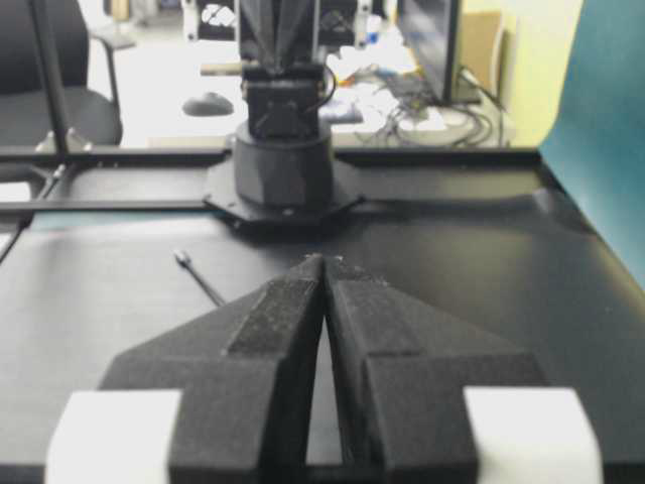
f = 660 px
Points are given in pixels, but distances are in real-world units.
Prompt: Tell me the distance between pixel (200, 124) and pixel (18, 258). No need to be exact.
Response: 771 millimeters

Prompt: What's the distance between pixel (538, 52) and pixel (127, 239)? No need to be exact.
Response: 1426 millimeters

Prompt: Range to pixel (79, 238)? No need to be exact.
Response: 635 millimeters

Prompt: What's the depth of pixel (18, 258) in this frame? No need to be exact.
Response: 603 millimeters

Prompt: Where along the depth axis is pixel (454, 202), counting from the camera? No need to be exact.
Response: 720 millimeters

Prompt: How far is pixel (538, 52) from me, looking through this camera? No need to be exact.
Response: 1725 millimeters

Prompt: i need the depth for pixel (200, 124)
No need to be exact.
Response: 1327 millimeters

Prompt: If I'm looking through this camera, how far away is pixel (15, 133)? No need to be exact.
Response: 1707 millimeters

